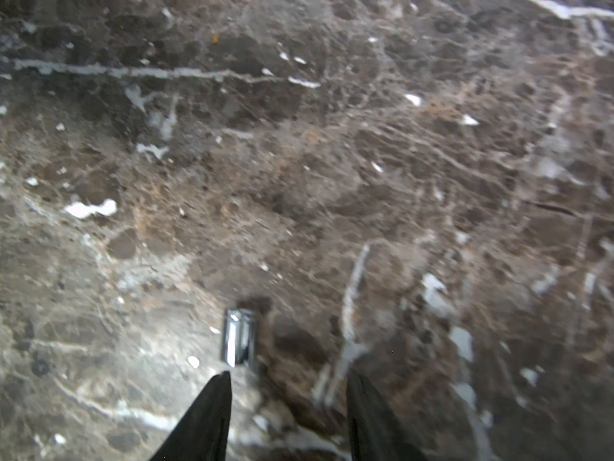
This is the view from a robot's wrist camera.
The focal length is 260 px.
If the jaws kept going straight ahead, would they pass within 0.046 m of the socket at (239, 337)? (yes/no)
Yes
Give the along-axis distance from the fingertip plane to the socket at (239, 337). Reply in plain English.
The forward distance from the fingertips along the gripper's axis to the socket at (239, 337) is 16 mm.
